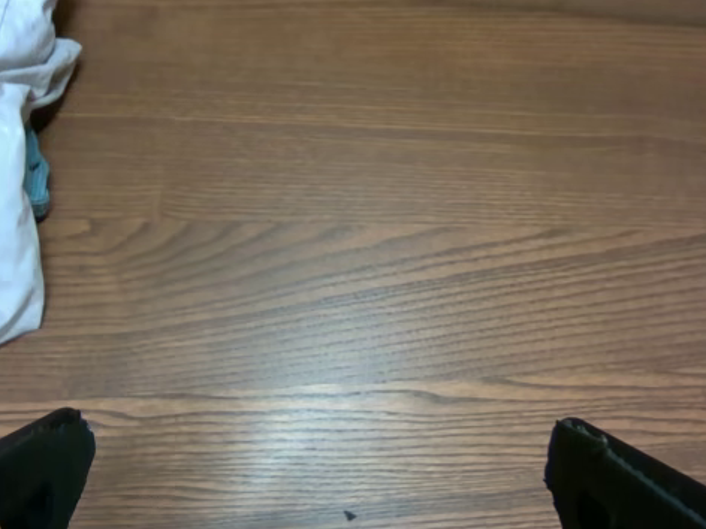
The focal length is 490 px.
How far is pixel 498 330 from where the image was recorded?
1.205ft

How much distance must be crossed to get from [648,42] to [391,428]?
0.506m

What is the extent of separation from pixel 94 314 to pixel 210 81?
0.690 ft

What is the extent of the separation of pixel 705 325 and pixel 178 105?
462 mm

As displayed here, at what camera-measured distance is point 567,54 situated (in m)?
0.506

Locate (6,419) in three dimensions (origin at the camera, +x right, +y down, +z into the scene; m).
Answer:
(-0.203, 0.091, 0.269)

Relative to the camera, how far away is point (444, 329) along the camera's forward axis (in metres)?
0.357

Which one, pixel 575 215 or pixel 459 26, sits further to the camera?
pixel 459 26

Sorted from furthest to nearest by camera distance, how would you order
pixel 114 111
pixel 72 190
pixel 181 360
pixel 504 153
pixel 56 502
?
pixel 504 153 → pixel 114 111 → pixel 72 190 → pixel 181 360 → pixel 56 502

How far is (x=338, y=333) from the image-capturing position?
1.106 feet

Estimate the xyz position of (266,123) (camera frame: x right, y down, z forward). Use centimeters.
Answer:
(-7.0, -11.5, 39.0)

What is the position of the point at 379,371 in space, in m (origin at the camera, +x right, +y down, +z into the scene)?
(0.017, 0.073, 0.334)

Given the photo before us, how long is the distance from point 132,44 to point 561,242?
392mm

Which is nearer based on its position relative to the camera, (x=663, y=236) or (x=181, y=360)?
(x=181, y=360)

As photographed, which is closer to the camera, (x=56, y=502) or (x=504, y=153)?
(x=56, y=502)

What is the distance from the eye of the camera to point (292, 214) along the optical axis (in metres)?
0.364

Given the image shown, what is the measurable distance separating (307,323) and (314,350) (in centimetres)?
1.9

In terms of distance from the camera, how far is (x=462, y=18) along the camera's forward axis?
19.34 inches

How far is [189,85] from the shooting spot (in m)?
0.387

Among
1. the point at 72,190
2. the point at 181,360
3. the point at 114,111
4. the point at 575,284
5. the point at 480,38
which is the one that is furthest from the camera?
the point at 480,38

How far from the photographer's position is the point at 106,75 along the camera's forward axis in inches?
14.69

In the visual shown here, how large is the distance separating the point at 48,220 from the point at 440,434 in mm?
303

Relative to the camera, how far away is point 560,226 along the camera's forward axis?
0.418 metres
